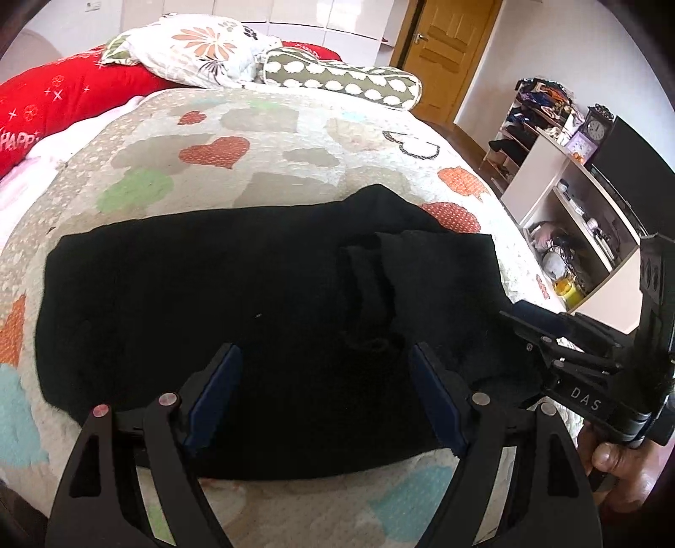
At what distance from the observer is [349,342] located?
0.476ft

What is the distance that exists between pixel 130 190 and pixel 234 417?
0.827ft

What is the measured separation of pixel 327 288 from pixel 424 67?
289.6 centimetres

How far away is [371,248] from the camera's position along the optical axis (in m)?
0.18

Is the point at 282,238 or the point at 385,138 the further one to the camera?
the point at 385,138

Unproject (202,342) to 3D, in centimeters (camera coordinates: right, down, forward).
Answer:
(-6.6, 3.6, 12.8)

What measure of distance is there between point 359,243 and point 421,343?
0.10 metres

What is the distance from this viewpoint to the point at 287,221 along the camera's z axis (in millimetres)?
188

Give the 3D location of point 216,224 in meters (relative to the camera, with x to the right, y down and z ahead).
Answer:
(-0.074, -0.035, 0.165)

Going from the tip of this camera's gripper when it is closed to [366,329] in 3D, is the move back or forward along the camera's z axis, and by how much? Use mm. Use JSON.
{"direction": "forward", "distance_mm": 20}

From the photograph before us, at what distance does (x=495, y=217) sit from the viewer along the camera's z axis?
0.31m

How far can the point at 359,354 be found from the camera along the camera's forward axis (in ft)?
0.46

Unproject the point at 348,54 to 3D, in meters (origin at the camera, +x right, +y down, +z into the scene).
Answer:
(0.183, -1.681, 1.439)

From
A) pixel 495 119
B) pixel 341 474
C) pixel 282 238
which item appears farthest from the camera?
pixel 495 119

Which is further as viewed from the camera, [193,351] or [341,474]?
[193,351]

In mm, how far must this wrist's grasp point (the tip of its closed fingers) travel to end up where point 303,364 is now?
18

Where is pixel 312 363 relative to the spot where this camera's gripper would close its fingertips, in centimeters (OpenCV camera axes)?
(-0.6, 1.3, 0.4)

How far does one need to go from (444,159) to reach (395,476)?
1.428 feet

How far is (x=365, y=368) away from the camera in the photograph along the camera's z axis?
13.7 cm

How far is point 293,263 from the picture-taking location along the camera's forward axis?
0.17m

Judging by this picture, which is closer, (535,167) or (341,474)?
(341,474)

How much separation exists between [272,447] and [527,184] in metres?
1.73

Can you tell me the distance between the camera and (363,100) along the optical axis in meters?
0.52

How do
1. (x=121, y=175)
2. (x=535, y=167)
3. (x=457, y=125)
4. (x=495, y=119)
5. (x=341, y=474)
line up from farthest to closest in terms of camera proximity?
(x=457, y=125)
(x=495, y=119)
(x=535, y=167)
(x=121, y=175)
(x=341, y=474)

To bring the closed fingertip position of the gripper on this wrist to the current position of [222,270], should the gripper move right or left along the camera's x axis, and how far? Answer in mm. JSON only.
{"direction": "left", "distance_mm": 61}

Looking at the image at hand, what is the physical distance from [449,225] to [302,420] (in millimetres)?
245

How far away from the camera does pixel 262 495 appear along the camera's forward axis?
97 mm
